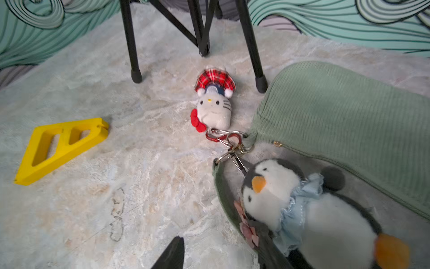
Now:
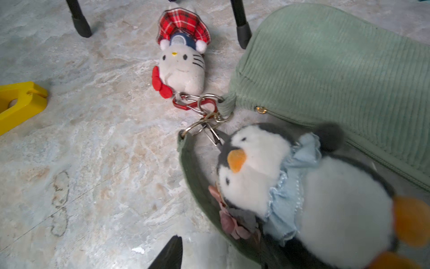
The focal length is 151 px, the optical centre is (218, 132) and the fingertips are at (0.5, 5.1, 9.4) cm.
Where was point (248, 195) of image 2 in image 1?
[264, 212]
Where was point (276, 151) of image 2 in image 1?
[288, 182]
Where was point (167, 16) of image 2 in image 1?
[205, 73]
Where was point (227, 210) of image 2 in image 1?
[246, 221]
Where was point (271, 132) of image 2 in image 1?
[286, 168]
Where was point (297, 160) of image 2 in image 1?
[304, 191]
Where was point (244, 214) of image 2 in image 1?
[260, 226]
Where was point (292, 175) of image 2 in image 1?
[298, 201]
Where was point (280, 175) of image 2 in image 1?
[290, 200]
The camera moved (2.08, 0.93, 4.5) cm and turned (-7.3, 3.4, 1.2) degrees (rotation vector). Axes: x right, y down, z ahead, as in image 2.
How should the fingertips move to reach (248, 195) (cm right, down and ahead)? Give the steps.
In image 1: (264, 212)
Lens distortion: small
With the camera's turn undone = (264, 212) rotated by (7.3, -3.4, -1.2) degrees = (253, 187)
Shift in y = 187 - 195 = -8 px, too small to triangulate
Depth by eye ≈ 9.6 cm
Right of the camera ≈ 1.9 cm
Down from the camera ≈ 3.7 cm
From the fingertips = (right, down, depth) - fingertips = (1.9, 3.7, 9.6) - (0.5, 5.1, 9.4) = (1.4, -1.4, 0.2) cm
Between the fingers? maybe
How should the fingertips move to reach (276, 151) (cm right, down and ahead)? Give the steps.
In image 1: (288, 182)
Lens distortion: small
With the camera's turn undone = (288, 182) rotated by (7.3, -3.4, -1.2) degrees = (276, 159)
Shift in y = 159 - 151 = 8 px, too small to triangulate
Depth by eye ≈ 9.6 cm
Right of the camera = (x - centre x) * depth / focal length = (276 - 218) * 9.6 / 151 = 3.7 cm
Down from the camera = (y - centre y) * depth / focal length = (151 - 132) * 9.6 / 151 = 1.2 cm
From the fingertips = (right, down, depth) - fingertips = (3.7, 1.2, 9.6) - (0.5, 5.1, 9.4) = (3.2, -3.9, 0.2) cm
Between the fingers? no
